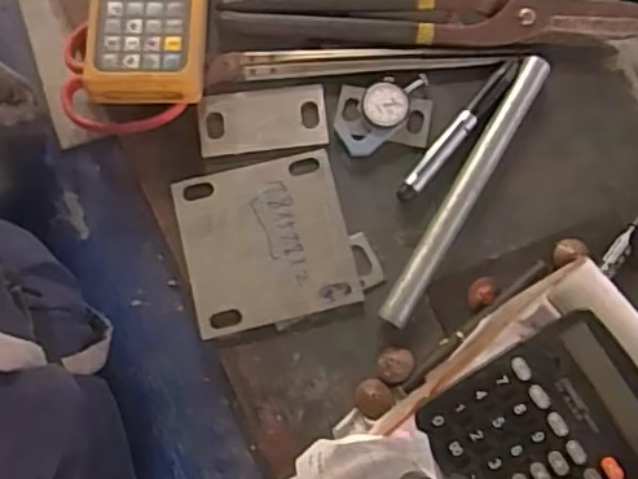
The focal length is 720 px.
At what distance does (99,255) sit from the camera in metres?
0.573

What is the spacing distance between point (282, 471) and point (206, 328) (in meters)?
0.118

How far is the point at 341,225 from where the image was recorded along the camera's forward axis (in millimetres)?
555

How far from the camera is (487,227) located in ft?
1.830

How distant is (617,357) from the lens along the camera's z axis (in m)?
0.487

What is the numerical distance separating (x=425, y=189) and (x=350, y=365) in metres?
0.146

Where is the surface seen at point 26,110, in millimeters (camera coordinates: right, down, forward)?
(-221, -97, 549)

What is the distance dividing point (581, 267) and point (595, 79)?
0.578 feet

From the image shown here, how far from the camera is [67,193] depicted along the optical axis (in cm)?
58.3

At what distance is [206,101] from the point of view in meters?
0.577

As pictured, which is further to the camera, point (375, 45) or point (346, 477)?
point (375, 45)

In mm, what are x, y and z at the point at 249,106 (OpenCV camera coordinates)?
(-56, -106, 577)

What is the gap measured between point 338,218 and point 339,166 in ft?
0.137

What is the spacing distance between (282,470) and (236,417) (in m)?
0.052

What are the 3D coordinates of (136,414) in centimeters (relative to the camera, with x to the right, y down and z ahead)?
(-13.8, 13.2, 54.7)

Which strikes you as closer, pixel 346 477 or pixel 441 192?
pixel 346 477

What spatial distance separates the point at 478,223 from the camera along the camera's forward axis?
0.557m

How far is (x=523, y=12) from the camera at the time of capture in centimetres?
57.9

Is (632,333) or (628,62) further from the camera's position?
(628,62)

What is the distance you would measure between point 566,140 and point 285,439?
32.0 cm

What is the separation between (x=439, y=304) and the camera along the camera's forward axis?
547 mm
